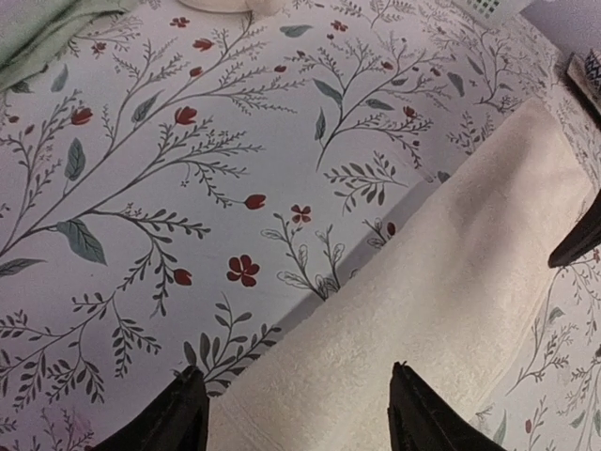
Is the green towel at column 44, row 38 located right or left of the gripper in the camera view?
Left.

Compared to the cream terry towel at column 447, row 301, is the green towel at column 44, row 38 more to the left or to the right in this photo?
Left.

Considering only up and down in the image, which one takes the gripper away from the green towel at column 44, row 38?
Down.

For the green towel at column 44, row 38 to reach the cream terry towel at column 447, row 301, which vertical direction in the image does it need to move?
Down.

